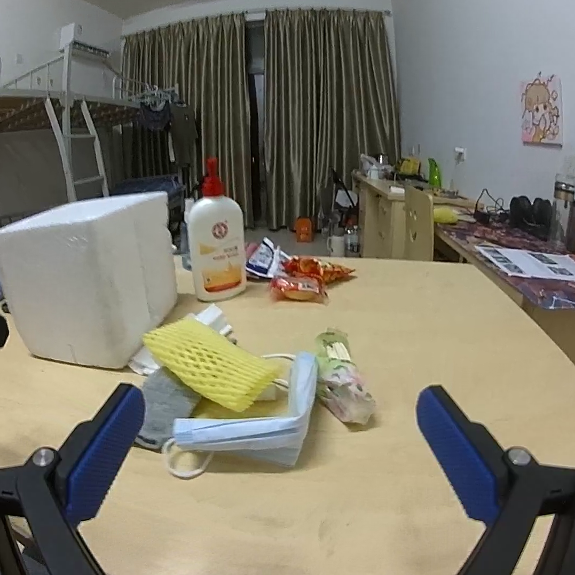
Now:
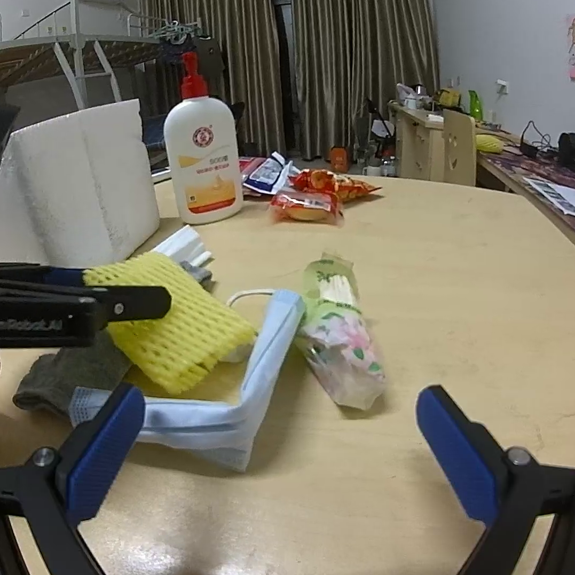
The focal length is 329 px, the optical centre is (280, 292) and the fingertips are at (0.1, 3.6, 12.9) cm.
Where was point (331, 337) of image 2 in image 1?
[341, 379]
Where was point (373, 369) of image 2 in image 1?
[368, 397]
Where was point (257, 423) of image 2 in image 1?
[306, 429]
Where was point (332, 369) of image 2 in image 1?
[341, 399]
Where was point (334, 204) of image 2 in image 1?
[320, 286]
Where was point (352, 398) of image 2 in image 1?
[356, 416]
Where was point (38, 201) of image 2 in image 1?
[105, 277]
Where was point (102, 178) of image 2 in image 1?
[145, 260]
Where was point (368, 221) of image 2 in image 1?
[348, 298]
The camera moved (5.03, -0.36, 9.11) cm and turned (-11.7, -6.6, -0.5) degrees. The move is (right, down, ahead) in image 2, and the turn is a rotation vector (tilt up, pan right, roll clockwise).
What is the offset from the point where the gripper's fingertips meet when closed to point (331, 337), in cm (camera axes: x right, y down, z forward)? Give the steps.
Same point in image 1: (341, 379)
Lens distortion: too large to triangulate
Estimated depth ~ 14.8 cm
Right of the camera = (x - centre x) * depth / focal length = (331 - 280) * 14.8 / 329 = 2.3 cm
Down from the camera = (y - centre y) * depth / focal length = (337 - 292) * 14.8 / 329 = 2.0 cm
Offset = (right, down, depth) - fingertips = (2.3, 2.0, 14.8) - (0.1, 3.6, 12.9) = (2.2, -1.6, 1.9) cm
Is that point where the fingertips would close? no
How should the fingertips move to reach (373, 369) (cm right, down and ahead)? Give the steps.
Same point in image 1: (368, 397)
Lens distortion: too large to triangulate
Estimated depth ~ 14.3 cm
Right of the camera ~ 4.3 cm
Down from the camera ~ 3.5 cm
Offset = (right, down, depth) - fingertips = (4.3, 3.5, 14.3) - (0.1, 3.6, 12.9) = (4.2, -0.1, 1.4) cm
Is that point where the fingertips would close? maybe
